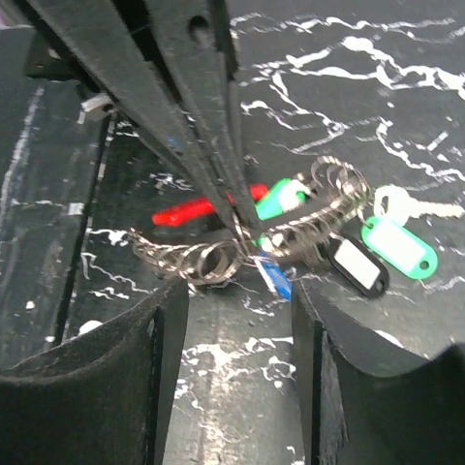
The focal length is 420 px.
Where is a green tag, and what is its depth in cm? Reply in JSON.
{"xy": [390, 241], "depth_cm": 25.1}
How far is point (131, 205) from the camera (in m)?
0.299
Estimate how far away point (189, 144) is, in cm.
15.7
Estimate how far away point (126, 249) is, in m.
0.289
